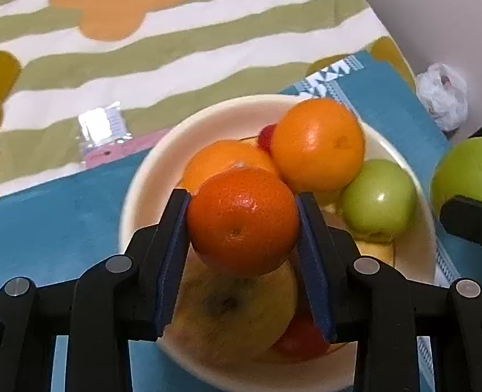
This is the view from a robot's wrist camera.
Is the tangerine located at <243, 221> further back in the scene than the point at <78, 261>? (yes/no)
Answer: No.
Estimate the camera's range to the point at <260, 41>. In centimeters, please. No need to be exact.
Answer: Approx. 54 cm.
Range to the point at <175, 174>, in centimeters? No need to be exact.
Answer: Approx. 22 cm.
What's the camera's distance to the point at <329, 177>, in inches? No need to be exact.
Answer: Approx. 8 in.
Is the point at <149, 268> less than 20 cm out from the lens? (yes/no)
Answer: Yes.
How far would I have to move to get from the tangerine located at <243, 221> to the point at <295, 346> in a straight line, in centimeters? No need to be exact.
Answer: Approx. 12 cm.
